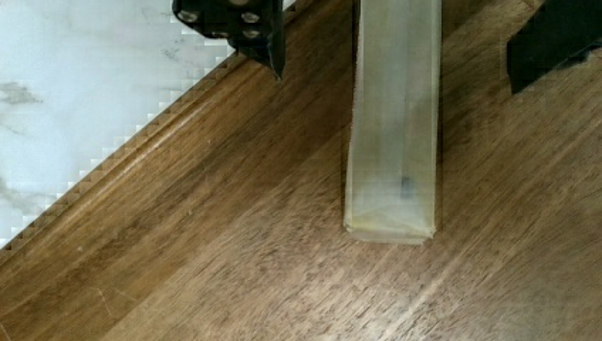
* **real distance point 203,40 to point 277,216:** 0.112 m
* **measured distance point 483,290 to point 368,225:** 0.059 m
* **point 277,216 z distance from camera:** 0.196 m
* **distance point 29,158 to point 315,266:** 0.170 m
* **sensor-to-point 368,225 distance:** 0.159 m
